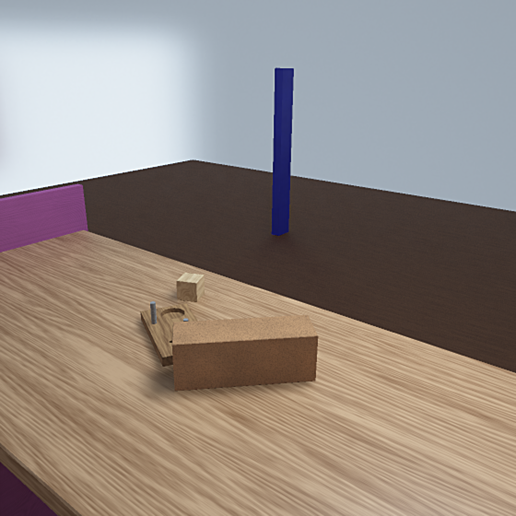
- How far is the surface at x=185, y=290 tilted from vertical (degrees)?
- approx. 0 deg
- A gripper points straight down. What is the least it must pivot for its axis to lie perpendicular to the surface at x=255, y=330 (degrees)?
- approx. 0 deg
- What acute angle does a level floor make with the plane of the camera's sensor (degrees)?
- approx. 69 deg
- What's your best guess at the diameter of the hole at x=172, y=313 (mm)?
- approx. 38 millimetres
